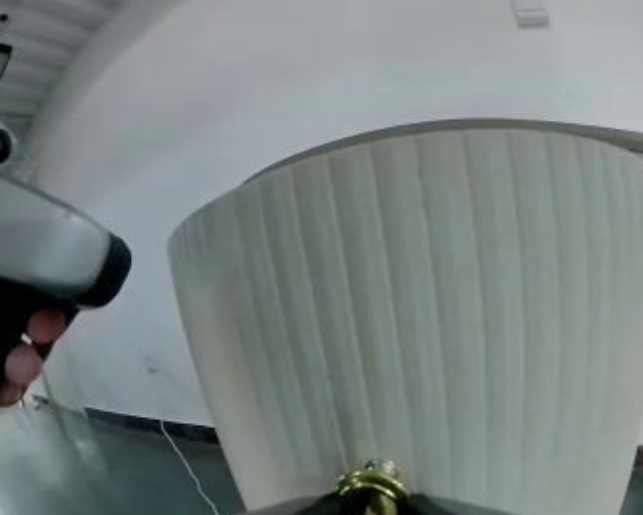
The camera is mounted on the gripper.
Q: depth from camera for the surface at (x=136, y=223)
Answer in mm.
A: ~1351 mm
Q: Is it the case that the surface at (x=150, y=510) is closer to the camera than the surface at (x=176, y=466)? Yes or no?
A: yes
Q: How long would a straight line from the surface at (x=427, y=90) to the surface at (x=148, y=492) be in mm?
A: ~1719 mm
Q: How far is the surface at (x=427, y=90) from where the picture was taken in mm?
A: ~787 mm
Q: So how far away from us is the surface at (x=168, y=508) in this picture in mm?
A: ~826 mm
